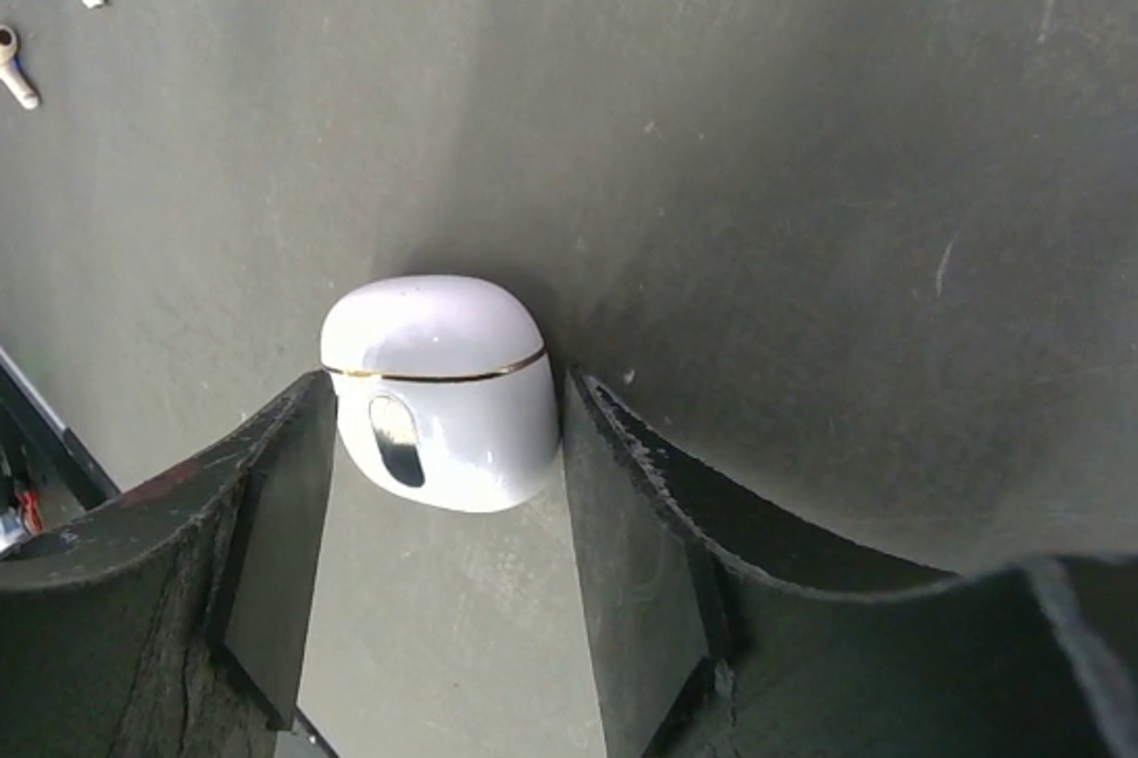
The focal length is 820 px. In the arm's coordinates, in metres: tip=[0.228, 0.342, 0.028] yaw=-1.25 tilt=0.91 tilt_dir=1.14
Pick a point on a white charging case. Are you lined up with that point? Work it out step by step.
White charging case: at (436, 363)
Going straight down, the gripper lands at: (450, 388)
Gap right in the picture: about -0.002 m
Gap up in the picture: about 0.005 m
Picture right, in the arm's axes = (cos(yaw), sin(yaw)) = (cos(-1.25), sin(-1.25)) = (0.315, -0.949)
Picture up, in the arm's axes = (-sin(yaw), cos(yaw)) = (0.949, 0.315)
Move = gap right * picture right + gap up * picture up = -0.002 * (0.315, -0.949) + 0.005 * (0.949, 0.315) = (0.004, 0.003) m
Goal = tip + move = (0.228, 0.342) + (0.004, 0.003) = (0.232, 0.345) m
Length of the move = sqrt(0.004^2 + 0.003^2) = 0.005 m
Lined up (within 0.02 m)? 0.005 < 0.02, so yes
